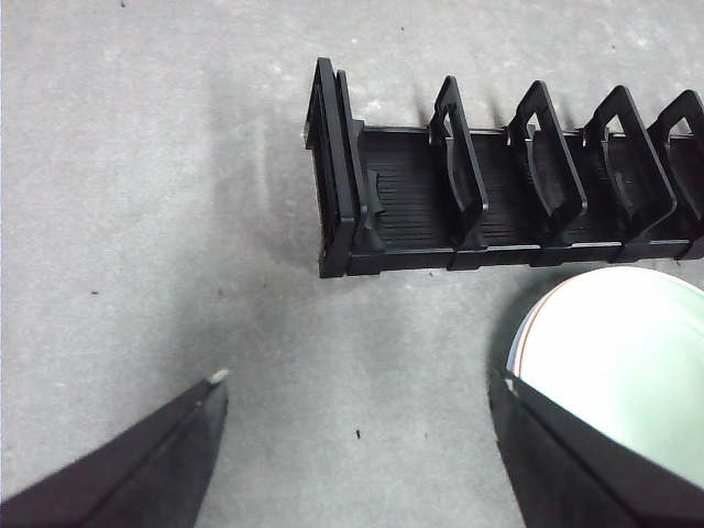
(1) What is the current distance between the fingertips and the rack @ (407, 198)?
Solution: 26.6 cm.
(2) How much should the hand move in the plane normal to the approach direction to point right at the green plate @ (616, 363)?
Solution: Right: 18.1 cm and down: 12.0 cm.
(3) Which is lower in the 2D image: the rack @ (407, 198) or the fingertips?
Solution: The fingertips.
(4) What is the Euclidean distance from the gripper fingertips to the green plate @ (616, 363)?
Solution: 29.9 cm.
